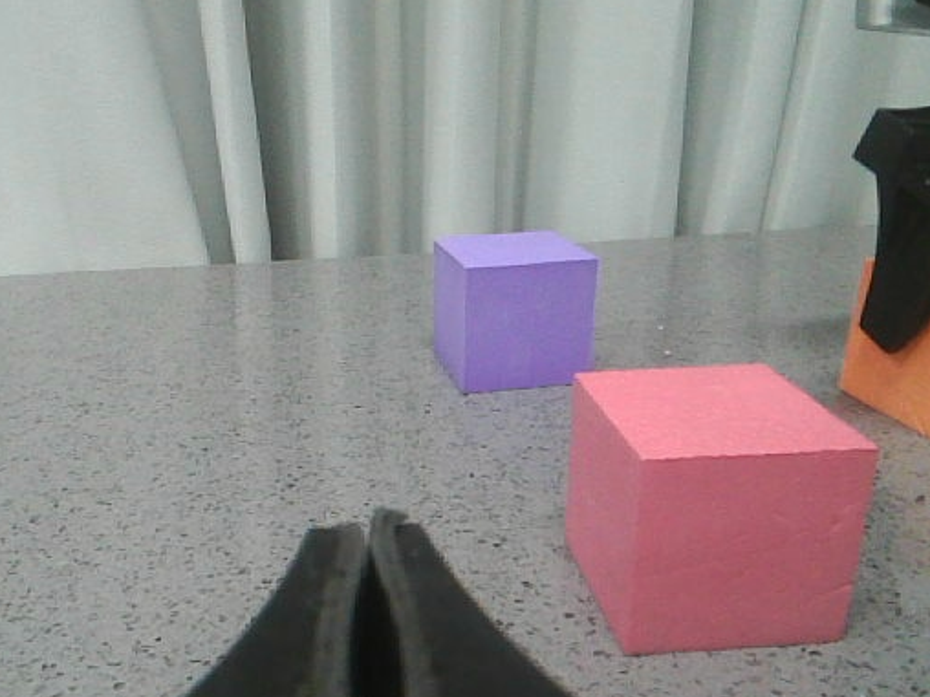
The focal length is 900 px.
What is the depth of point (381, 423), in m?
0.38
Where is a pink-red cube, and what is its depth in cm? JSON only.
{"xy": [720, 491], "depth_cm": 22.4}
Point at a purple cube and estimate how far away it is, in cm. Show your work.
Position in the image: (513, 293)
Edges: (434, 311), (592, 311)
Apparent size = 592 − 434 = 158 px
True size ≈ 7.6 cm
Depth = focal length × true size / apparent size = 900 × 7.6 / 158 = 43.3 cm
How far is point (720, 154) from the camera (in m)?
0.67
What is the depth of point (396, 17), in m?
0.64
